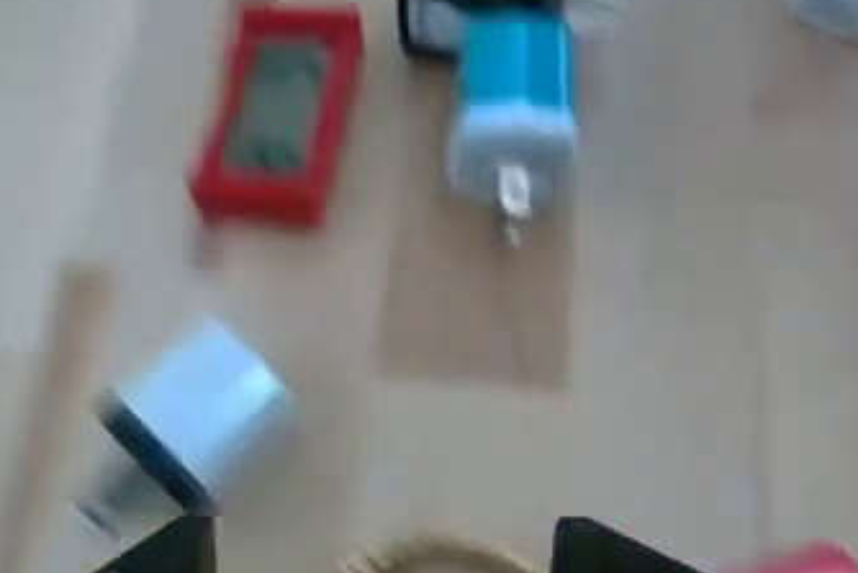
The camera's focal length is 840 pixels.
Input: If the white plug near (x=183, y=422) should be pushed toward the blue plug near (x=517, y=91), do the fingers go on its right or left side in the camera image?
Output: left
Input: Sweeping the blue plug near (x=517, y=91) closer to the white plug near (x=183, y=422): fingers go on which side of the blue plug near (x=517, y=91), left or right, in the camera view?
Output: right
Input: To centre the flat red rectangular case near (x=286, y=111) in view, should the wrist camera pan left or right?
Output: left
